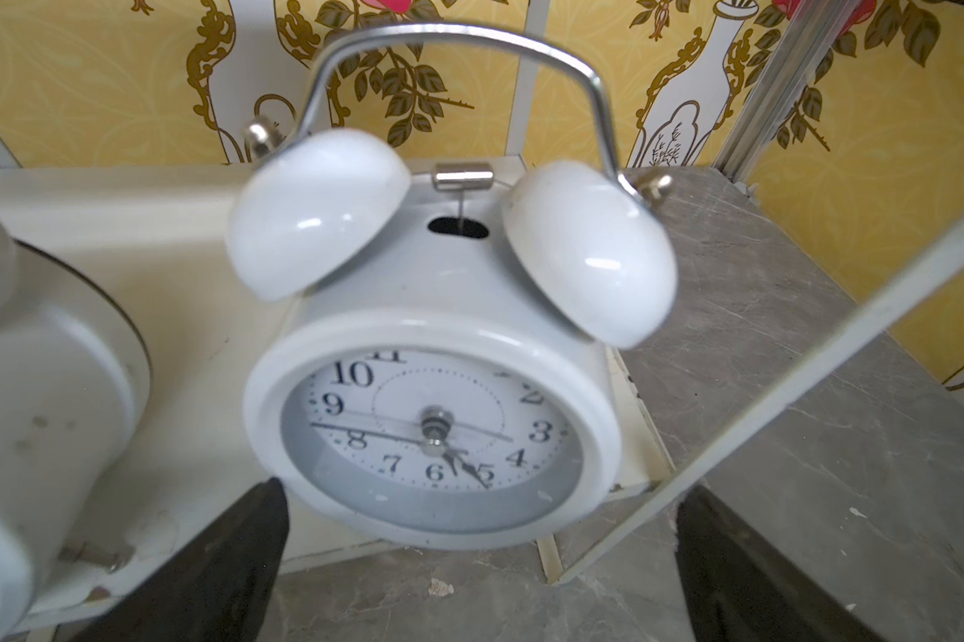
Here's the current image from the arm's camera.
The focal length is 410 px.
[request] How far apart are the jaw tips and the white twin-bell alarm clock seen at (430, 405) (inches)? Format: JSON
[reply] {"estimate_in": 1.0}
